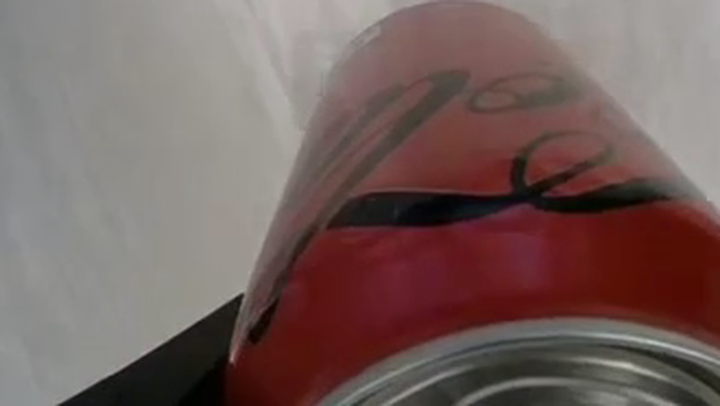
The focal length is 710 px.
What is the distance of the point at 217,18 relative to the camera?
0.19 m

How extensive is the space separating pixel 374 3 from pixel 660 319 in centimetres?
14.4

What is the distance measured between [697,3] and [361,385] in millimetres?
159

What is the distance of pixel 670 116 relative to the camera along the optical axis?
186mm

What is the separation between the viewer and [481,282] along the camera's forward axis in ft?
0.20

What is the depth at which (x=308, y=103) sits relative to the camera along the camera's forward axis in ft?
0.65

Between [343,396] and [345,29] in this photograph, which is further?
[345,29]

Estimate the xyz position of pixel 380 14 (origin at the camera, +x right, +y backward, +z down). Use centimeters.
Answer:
(0.6, -18.8, -5.0)

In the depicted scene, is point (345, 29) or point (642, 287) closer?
point (642, 287)

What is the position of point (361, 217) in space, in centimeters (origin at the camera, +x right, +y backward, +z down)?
(0.0, -7.4, 0.1)

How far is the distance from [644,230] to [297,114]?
143 mm

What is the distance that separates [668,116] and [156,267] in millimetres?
154

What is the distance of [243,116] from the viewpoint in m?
0.20

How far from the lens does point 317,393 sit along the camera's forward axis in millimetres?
64

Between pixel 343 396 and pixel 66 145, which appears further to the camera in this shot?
pixel 66 145

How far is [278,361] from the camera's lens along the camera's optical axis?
0.230ft

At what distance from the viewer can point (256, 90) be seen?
7.82 inches

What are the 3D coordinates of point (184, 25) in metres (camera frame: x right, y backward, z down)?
(-0.048, -0.196, -0.048)

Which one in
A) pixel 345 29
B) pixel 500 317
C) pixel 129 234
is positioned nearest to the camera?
pixel 500 317

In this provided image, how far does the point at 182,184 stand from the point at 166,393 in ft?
0.46

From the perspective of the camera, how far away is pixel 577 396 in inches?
2.45

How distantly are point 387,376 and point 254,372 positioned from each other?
0.059 feet

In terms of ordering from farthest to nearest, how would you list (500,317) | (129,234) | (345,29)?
(129,234) → (345,29) → (500,317)
